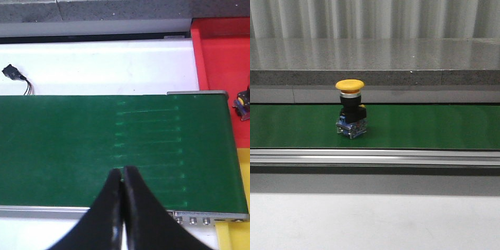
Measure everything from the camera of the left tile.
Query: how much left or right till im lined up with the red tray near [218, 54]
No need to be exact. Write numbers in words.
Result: One hundred sixty-seven millimetres to the right
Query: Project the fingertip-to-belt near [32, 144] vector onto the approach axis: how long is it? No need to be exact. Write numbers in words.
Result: One hundred ninety millimetres
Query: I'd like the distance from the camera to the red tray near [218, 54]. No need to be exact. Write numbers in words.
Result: Four hundred forty-nine millimetres
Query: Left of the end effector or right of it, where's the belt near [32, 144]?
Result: Left
